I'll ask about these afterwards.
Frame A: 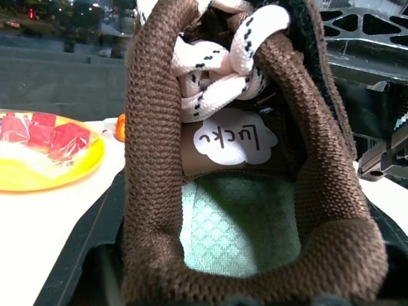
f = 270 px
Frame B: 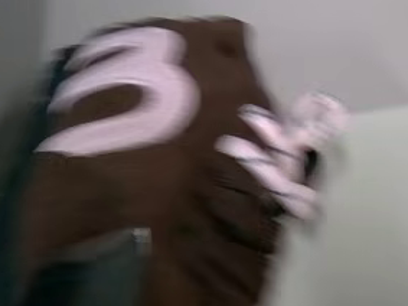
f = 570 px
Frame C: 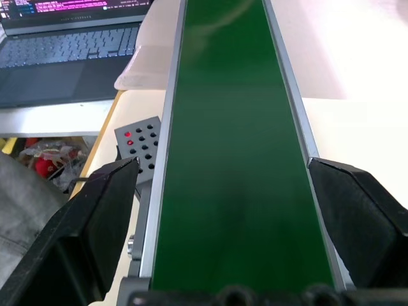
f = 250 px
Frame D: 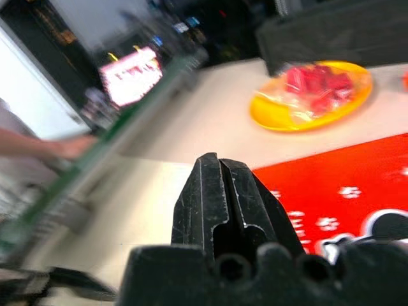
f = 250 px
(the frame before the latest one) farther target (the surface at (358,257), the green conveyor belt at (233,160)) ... the green conveyor belt at (233,160)
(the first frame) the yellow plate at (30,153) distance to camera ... 14 in
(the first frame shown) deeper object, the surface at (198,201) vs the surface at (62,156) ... the surface at (62,156)
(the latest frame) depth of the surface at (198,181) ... 3 in
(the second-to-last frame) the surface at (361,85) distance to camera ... 11 in
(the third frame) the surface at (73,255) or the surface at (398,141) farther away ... the surface at (398,141)
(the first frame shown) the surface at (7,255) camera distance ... 10 in
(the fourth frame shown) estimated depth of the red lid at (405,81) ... 14 in
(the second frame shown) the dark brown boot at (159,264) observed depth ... 5 in
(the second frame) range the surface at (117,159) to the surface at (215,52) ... 2 in
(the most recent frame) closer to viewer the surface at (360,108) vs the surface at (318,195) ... the surface at (318,195)
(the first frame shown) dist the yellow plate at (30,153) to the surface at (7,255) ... 6 in
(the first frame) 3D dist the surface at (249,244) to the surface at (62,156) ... 14 in
